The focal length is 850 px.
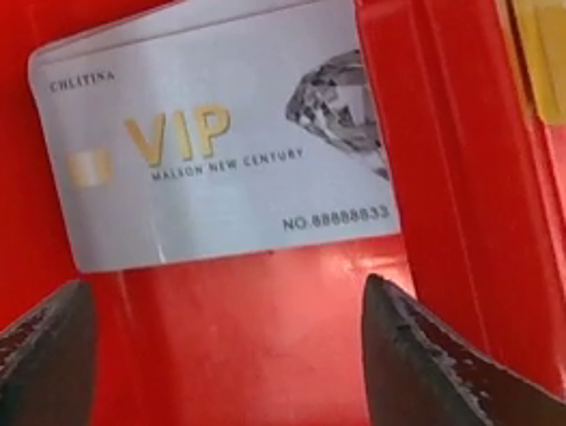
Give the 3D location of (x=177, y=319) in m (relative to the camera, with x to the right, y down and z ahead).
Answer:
(-0.028, 0.028, 0.227)

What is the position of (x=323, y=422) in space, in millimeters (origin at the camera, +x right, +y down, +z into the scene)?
(11, 55, 223)

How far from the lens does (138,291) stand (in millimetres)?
228

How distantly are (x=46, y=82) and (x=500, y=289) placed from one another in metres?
0.125

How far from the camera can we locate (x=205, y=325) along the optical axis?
22.6cm

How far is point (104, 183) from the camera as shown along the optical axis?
20.5 cm

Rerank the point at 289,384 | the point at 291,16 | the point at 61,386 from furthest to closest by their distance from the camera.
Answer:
1. the point at 289,384
2. the point at 291,16
3. the point at 61,386

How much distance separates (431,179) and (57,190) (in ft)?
0.386

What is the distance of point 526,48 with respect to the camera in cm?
16.9

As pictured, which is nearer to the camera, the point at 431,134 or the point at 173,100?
the point at 431,134

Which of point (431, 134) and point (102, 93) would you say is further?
point (102, 93)

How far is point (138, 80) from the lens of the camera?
0.197 m

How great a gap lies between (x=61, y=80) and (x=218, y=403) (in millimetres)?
95

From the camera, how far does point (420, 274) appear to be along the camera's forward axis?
13.0cm

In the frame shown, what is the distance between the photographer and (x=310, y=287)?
0.216 m

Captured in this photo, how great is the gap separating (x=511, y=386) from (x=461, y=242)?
32 mm

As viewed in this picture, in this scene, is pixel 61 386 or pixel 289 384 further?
pixel 289 384

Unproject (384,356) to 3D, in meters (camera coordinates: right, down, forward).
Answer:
(0.015, 0.022, 0.129)

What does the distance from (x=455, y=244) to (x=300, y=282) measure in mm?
92

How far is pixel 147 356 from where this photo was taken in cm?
23.1

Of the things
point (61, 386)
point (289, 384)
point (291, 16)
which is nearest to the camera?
point (61, 386)

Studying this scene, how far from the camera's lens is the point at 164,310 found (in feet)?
0.746

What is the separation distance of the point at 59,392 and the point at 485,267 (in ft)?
0.211
